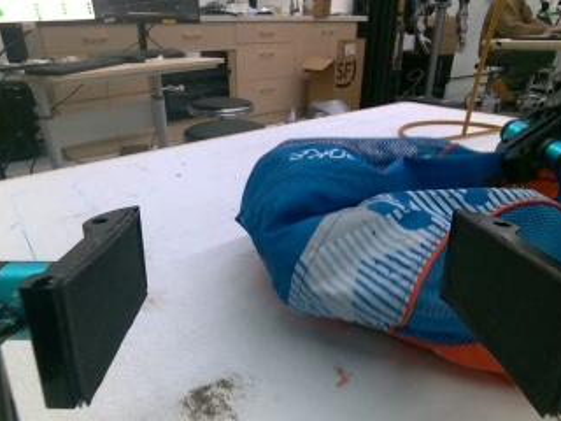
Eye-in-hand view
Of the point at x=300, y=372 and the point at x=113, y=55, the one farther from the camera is the point at x=113, y=55.
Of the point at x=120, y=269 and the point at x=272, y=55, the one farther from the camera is the point at x=272, y=55.
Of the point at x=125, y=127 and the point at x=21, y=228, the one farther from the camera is the point at x=125, y=127.
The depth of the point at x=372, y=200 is 17.5 centimetres.
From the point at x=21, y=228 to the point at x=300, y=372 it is 24.0 centimetres.
